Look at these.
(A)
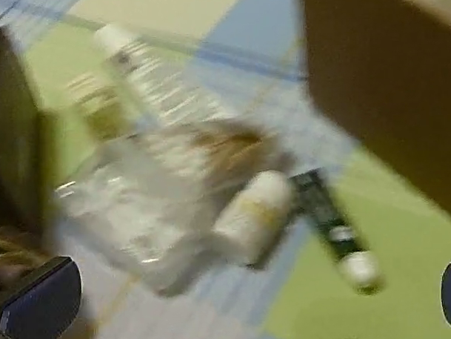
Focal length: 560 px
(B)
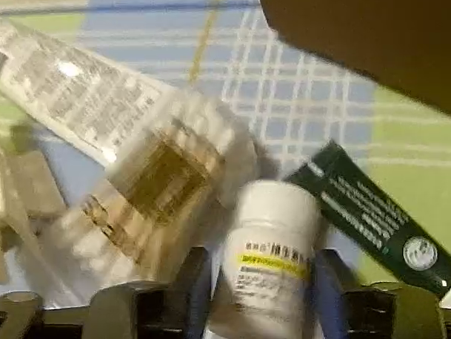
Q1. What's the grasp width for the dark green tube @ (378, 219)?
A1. 1.8 centimeters.

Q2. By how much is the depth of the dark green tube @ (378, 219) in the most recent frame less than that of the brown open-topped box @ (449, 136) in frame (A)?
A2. 8.5 centimeters.

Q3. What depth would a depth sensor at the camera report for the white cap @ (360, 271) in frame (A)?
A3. 25.8 centimeters.

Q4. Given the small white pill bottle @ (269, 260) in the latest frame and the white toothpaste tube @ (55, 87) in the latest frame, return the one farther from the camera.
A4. The white toothpaste tube.

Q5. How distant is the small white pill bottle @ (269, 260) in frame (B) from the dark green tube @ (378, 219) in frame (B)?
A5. 3.8 centimeters.

